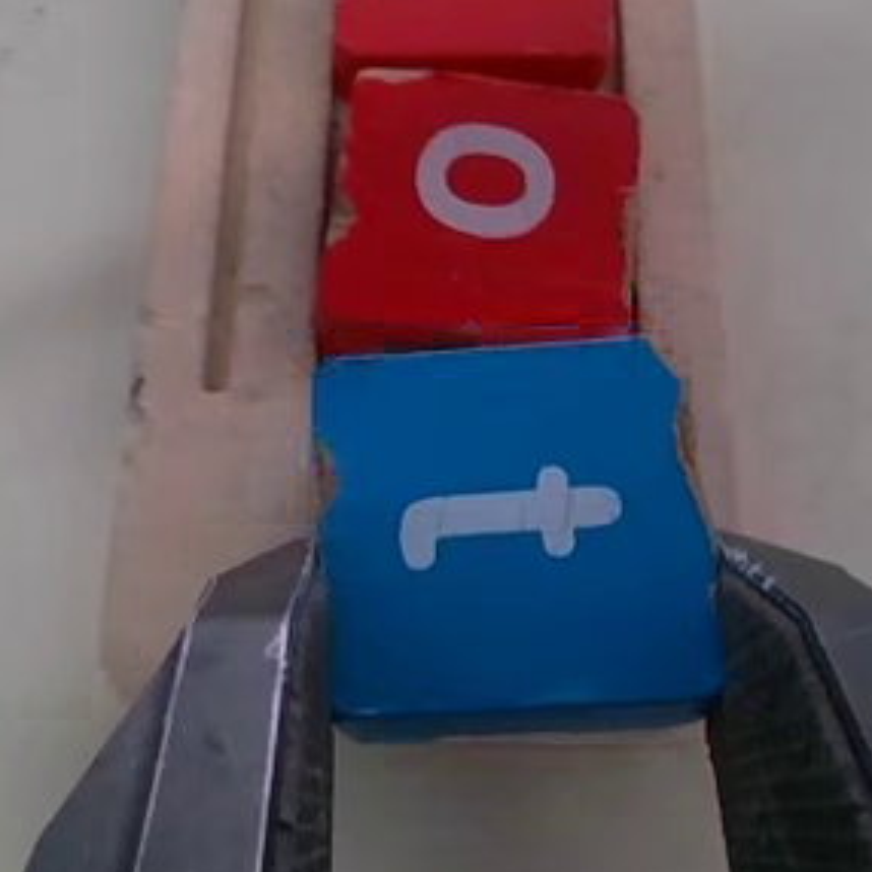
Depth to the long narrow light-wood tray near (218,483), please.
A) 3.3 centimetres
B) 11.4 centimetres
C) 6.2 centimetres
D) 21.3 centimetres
B
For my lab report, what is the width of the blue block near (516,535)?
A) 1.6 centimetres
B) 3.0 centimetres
B
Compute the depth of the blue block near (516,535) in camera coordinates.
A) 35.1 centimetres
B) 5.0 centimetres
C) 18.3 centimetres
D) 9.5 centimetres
D
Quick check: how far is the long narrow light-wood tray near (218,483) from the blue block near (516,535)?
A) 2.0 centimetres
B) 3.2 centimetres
B
